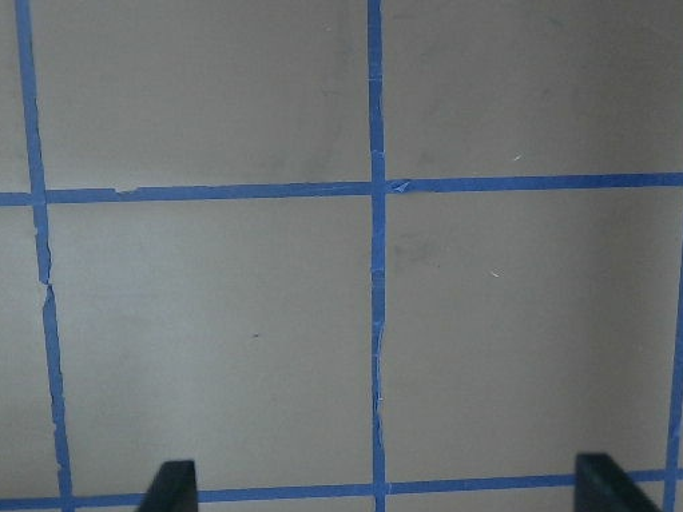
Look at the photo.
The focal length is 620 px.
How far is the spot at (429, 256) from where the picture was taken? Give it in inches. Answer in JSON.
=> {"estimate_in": 18.2}
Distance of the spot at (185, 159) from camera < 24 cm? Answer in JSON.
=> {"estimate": false}
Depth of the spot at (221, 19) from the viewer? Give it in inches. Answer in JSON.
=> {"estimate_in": 16.8}
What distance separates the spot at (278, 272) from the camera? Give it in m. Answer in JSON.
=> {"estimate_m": 0.457}
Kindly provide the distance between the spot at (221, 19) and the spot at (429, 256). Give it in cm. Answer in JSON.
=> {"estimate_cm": 22.4}
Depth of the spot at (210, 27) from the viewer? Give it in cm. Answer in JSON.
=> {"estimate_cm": 42.6}
